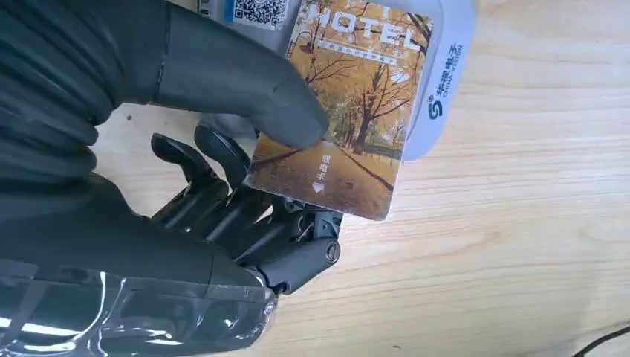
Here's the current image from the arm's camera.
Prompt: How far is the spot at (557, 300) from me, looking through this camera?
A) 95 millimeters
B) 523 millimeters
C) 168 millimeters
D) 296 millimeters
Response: D

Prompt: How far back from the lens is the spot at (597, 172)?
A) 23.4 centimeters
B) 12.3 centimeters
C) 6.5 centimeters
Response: A

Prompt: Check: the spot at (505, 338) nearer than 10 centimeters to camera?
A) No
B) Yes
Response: A

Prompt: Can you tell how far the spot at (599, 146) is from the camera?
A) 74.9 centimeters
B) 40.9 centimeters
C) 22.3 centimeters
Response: C

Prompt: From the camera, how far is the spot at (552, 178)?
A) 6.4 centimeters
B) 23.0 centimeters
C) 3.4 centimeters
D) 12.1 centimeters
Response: B

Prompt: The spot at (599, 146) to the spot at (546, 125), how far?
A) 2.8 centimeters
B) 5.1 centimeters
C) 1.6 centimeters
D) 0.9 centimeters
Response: B

